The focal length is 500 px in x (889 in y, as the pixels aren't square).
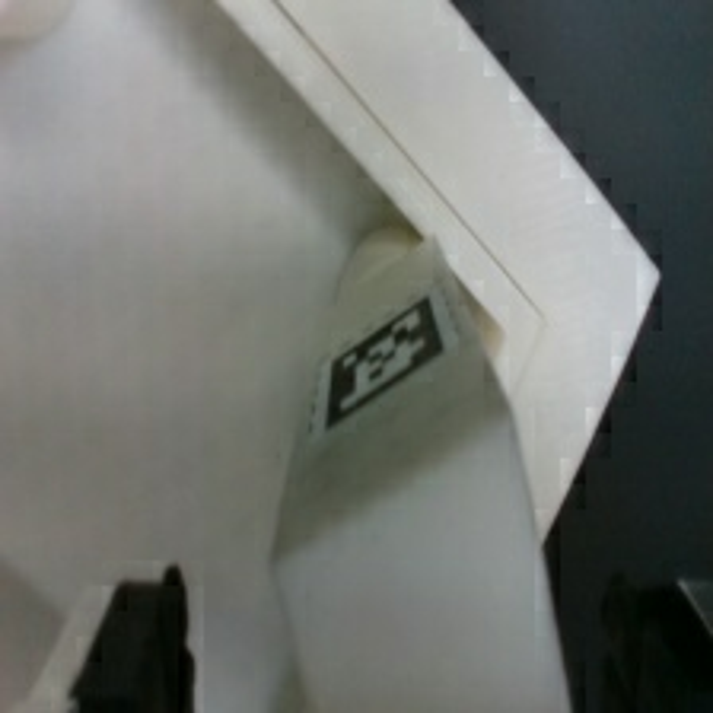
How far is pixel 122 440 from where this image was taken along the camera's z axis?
0.153 metres

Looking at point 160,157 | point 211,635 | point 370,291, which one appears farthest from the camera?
point 211,635

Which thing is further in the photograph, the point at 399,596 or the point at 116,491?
the point at 116,491

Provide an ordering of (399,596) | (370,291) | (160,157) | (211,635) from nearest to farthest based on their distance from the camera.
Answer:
1. (399,596)
2. (370,291)
3. (160,157)
4. (211,635)

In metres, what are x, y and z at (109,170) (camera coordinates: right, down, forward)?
(-0.070, -0.028, 0.141)

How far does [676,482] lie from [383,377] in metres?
0.127

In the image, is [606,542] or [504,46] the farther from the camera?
[606,542]

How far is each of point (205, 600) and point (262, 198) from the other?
75 mm

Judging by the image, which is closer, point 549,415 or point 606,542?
point 549,415

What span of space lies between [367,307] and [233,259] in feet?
0.167

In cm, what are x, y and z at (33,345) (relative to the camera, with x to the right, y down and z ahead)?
(-9.7, -0.1, 14.9)

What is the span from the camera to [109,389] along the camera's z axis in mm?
151

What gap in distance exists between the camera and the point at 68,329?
0.148 m

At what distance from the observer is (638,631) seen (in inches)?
2.98

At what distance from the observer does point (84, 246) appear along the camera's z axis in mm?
144

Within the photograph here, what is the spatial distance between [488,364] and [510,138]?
0.059 meters

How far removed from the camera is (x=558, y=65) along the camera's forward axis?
0.141m

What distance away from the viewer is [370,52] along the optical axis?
112 mm

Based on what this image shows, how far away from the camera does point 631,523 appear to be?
0.535 feet

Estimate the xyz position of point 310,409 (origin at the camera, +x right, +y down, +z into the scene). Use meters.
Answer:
(-0.009, 0.006, 0.089)

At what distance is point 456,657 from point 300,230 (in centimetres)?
9.7

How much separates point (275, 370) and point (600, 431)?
0.101 metres

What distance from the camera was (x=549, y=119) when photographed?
14.3 centimetres
